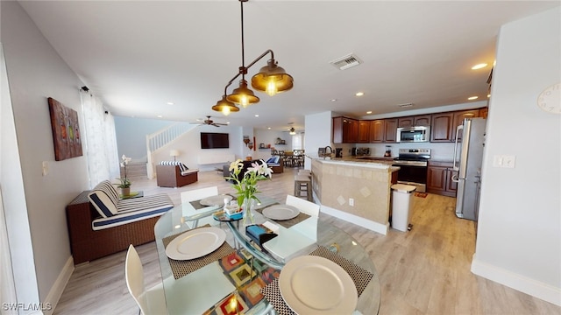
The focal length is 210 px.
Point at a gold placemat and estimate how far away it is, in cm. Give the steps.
Location: (196, 262)
Edge pixels: (169, 262), (234, 250)
Size in the image = √((234 - 169)² + (262 - 250)²) = 66 px
True size ≈ 38.5 cm
Distance = focal length × true size / size in the image = 210 × 38.5 / 66 = 122.5 cm
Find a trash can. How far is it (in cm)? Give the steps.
Location: (401, 206)
Edge pixels: (401, 230), (402, 184)
Size in the image = √((402 - 401)² + (230 - 184)²) = 46 px
True size ≈ 55.4 cm
Distance = focal length × true size / size in the image = 210 × 55.4 / 46 = 252.9 cm
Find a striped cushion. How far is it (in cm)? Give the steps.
Location: (135, 211)
Edge pixels: (92, 225), (170, 199)
Size in the image = √((170 - 92)² + (225 - 199)²) = 82 px
True size ≈ 91.0 cm
Distance = focal length × true size / size in the image = 210 × 91.0 / 82 = 233.0 cm
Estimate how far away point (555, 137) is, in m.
1.48
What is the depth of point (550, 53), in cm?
146.4
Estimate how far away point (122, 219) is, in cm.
210.7
